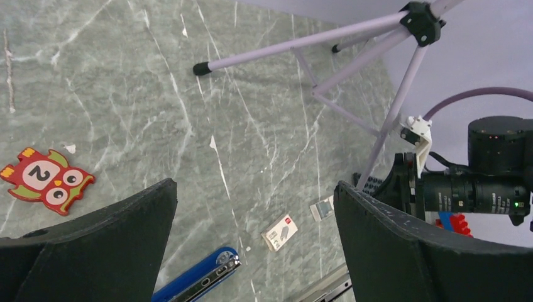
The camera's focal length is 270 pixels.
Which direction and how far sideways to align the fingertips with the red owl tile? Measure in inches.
left by 8.5
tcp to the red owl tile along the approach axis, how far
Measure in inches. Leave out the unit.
2.7
